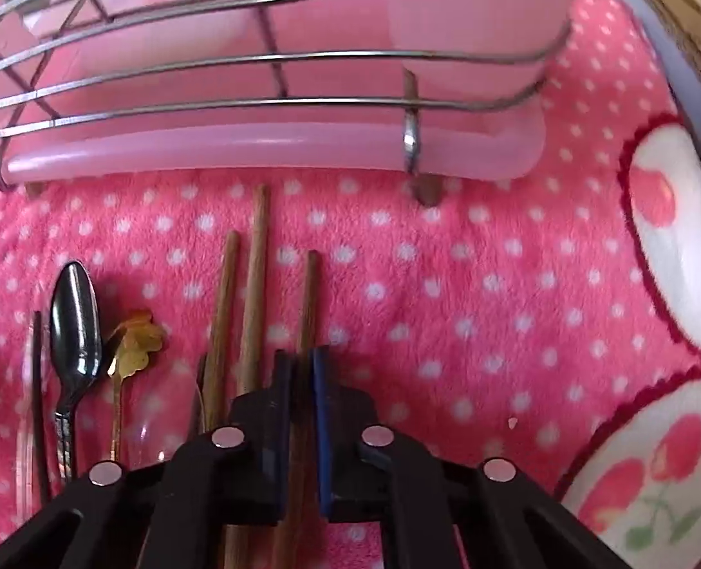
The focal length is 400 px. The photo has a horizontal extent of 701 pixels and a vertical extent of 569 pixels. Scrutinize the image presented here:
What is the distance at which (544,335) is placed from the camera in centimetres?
13.0

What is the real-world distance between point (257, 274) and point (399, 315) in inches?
2.00

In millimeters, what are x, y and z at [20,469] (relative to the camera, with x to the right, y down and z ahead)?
(-142, 88, 116)

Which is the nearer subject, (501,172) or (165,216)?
(501,172)

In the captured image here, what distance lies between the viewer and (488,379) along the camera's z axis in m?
0.127

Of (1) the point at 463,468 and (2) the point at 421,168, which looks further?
(2) the point at 421,168

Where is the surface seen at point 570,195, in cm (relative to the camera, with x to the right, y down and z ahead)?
(9.3, -3.5, 14.5)

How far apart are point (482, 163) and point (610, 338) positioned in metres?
0.084

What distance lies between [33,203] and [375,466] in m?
0.196

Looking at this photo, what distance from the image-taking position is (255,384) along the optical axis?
0.412 feet

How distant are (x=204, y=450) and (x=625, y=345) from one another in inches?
5.80

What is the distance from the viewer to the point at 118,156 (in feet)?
0.387

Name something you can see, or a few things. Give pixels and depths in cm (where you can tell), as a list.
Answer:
- gold leaf-shaped spoon (134, 349): 12.7 cm
- wire rack (182, 105)
- black spoon (76, 329): 12.1 cm

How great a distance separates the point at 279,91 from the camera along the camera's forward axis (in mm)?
110

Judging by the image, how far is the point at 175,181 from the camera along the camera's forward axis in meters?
0.150

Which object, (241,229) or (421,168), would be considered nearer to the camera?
(421,168)

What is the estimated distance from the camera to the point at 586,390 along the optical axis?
0.123 m

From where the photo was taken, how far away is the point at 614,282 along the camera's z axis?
0.134 m
